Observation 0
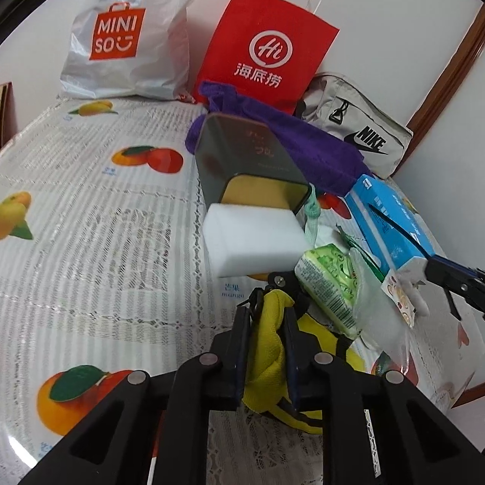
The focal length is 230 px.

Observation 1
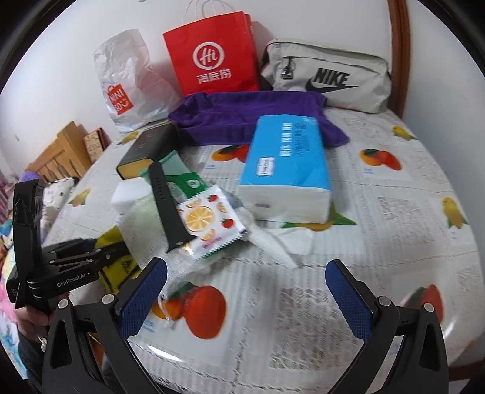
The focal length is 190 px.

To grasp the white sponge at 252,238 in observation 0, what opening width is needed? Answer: 2.1 inches
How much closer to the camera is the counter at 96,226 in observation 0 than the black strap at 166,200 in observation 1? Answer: 1.4 inches
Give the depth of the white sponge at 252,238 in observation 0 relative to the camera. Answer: 6.7 inches
